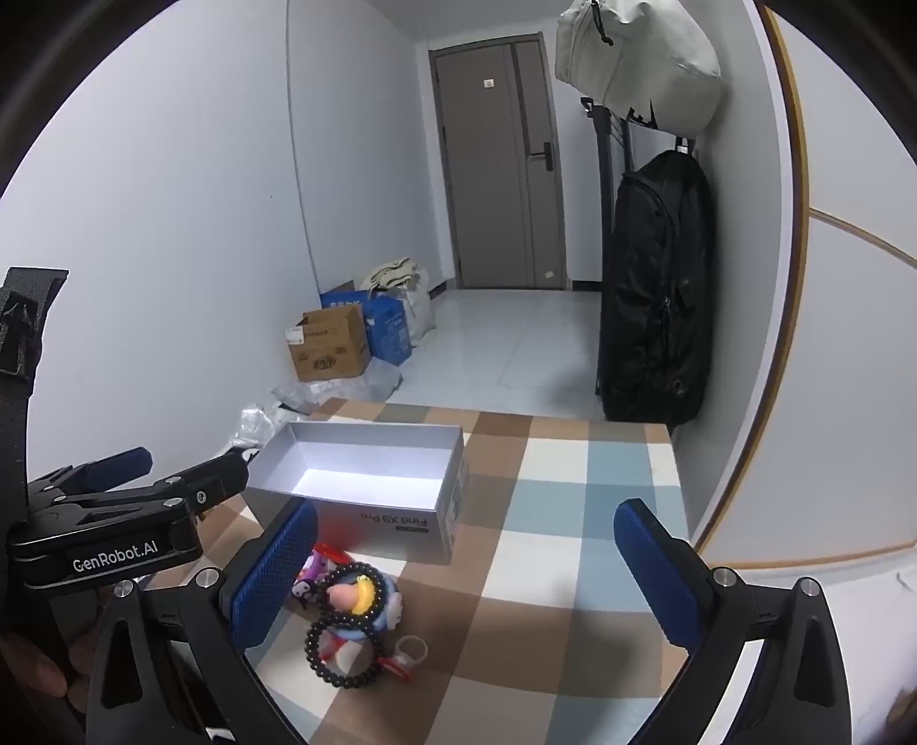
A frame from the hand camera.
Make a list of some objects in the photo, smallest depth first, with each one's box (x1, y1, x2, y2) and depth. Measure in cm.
1. black bead bracelet: [305, 612, 384, 689]; 18.6 cm
2. black bead bracelet: [313, 562, 388, 626]; 20.7 cm
3. grey cardboard box: [243, 422, 467, 564]; 31.4 cm
4. black bag: [599, 150, 715, 429]; 40.4 cm
5. clear plastic bag: [225, 403, 307, 450]; 102.0 cm
6. brown cardboard box: [287, 304, 370, 382]; 115.0 cm
7. clear plastic bag: [272, 358, 401, 413]; 127.2 cm
8. blue box: [320, 291, 412, 366]; 142.0 cm
9. grey door: [434, 41, 565, 288]; 184.7 cm

